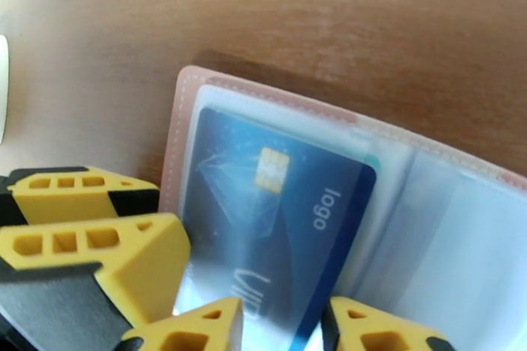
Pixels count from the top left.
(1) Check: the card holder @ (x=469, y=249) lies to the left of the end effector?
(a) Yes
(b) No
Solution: b
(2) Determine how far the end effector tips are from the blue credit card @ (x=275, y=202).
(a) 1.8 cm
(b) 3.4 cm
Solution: b
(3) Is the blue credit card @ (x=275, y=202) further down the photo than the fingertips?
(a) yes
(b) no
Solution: b
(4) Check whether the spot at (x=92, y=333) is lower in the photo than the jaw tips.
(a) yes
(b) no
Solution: a
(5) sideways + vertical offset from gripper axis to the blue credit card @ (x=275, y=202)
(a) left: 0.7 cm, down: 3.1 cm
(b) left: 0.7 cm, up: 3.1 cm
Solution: b
